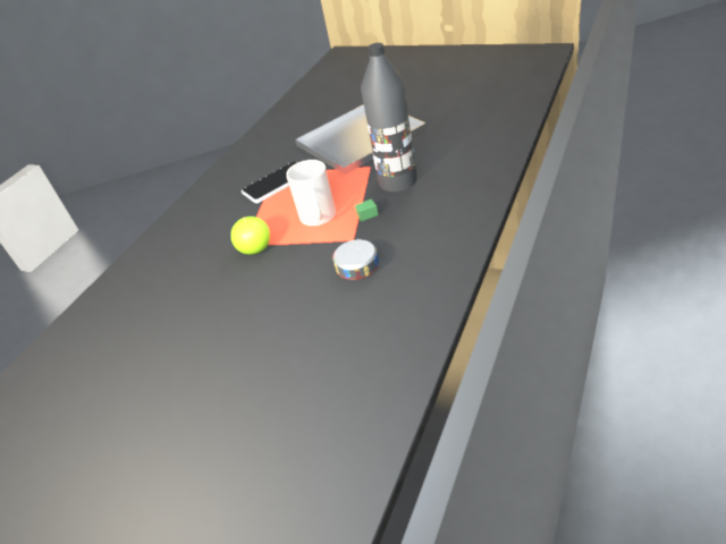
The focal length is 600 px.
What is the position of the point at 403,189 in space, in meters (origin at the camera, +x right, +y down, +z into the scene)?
(0.089, -0.182, 1.333)

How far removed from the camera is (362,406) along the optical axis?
91.7cm

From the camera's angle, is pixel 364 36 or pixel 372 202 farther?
pixel 364 36

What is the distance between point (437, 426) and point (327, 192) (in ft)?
3.30

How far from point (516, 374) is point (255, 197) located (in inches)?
36.86

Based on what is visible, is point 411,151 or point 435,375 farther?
point 411,151

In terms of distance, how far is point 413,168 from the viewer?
1.32m

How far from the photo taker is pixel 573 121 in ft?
2.42

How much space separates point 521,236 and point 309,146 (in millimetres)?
1040

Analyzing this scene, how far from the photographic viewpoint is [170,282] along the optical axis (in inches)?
48.53

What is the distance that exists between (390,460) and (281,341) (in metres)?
0.31

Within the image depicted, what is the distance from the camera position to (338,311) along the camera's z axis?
1083 mm

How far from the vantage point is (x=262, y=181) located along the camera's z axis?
145.0 centimetres

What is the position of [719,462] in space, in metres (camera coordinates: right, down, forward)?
(1.004, 0.538, 1.695)

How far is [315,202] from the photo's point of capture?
121.3 cm

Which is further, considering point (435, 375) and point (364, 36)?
point (364, 36)

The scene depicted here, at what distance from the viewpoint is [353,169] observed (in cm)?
143.1
